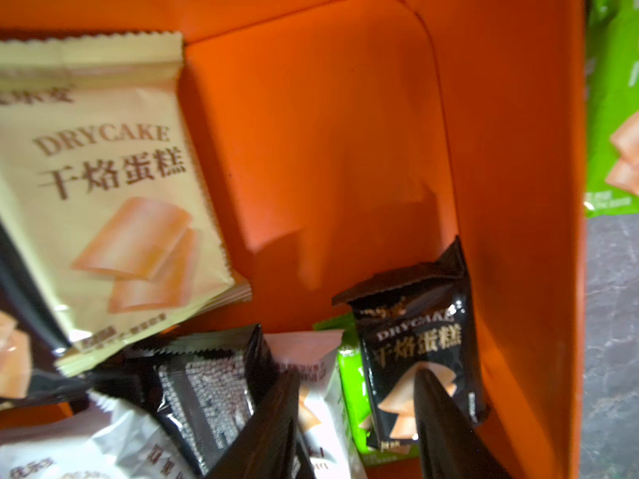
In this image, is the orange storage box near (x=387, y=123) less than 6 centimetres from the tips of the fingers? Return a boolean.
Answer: False
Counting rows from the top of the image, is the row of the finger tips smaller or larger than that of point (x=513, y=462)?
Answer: Smaller
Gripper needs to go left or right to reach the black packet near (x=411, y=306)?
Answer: right
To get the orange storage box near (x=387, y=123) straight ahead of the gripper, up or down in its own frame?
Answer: up
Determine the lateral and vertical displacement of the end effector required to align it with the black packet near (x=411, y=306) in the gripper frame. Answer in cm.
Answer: 1.9 to the right, 2.8 up
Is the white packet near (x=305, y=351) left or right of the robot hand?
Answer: left
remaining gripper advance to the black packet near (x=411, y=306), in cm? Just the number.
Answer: 0.8
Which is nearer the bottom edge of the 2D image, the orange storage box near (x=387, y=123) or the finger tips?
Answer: The finger tips
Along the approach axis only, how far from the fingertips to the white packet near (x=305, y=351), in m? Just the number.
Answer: 0.007
